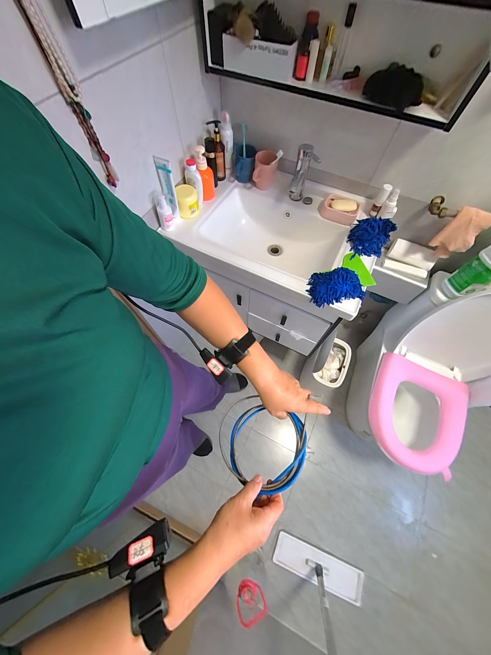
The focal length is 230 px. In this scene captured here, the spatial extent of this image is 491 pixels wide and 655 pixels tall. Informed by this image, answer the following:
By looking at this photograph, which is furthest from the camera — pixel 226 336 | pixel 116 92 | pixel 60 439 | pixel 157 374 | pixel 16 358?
pixel 116 92

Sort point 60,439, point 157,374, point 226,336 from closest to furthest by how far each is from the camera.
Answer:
1. point 60,439
2. point 157,374
3. point 226,336

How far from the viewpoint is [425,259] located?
853 millimetres

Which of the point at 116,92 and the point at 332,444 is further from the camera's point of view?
the point at 332,444

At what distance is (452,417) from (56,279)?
1251 mm

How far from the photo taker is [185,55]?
668 mm

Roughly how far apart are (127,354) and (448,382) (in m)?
1.188

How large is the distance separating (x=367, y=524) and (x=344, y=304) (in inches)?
43.26

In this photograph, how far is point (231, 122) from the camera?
2.881 feet

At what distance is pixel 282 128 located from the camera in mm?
788

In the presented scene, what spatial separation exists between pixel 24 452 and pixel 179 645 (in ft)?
2.120

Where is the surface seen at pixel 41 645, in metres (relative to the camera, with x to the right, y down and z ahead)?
(-0.196, 0.306, 0.220)

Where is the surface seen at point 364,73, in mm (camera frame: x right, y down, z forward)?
(293, -627, 565)

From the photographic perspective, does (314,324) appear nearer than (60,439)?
No

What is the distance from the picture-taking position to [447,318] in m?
0.813

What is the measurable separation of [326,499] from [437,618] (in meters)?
0.539

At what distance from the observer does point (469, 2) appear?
378 mm

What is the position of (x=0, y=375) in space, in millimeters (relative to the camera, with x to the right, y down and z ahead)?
(-158, 31, 147)

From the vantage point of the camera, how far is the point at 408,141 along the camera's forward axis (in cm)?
62.9

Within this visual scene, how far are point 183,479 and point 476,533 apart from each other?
1.365 meters

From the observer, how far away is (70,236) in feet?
0.599

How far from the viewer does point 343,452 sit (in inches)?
46.94

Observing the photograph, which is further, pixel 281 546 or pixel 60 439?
pixel 281 546
